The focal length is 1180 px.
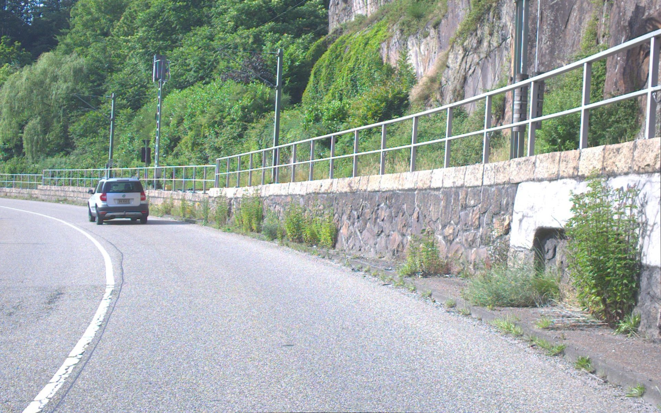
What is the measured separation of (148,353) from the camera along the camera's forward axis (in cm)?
1088

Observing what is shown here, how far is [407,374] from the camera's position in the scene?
957 cm

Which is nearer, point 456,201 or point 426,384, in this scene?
point 426,384

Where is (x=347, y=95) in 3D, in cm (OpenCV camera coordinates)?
(118, -635, 7076)

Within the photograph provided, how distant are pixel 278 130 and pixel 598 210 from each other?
55.5m

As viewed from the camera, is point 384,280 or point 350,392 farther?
point 384,280

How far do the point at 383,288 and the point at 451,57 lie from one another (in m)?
35.1

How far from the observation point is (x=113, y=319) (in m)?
13.5

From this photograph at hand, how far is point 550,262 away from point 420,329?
234 centimetres

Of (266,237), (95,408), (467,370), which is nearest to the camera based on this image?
(95,408)

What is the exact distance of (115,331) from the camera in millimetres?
12496

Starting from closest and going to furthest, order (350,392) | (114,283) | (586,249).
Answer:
(350,392) < (586,249) < (114,283)

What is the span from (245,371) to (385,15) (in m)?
71.1

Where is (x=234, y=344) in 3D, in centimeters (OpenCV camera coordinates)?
(-91, 136, 1140)

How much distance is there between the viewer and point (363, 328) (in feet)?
41.2

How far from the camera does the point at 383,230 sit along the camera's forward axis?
2252cm

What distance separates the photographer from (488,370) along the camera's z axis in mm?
9652

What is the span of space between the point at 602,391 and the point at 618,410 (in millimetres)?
763

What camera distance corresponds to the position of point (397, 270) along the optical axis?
1892 cm

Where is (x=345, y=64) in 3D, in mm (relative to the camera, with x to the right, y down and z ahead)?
(1153, -9258, 79924)

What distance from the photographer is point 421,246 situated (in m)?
18.1

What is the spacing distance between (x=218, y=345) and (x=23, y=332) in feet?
8.08

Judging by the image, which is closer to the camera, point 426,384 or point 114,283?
point 426,384
